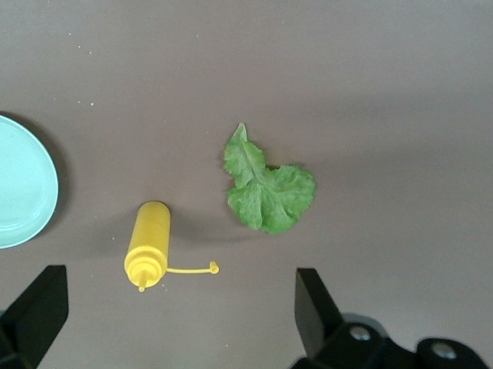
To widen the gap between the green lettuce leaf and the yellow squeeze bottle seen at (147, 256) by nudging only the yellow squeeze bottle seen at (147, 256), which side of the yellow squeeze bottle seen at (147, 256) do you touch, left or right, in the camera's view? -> right
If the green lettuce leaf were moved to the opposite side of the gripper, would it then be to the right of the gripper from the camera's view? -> no
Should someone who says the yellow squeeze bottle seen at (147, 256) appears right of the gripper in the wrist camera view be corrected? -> yes
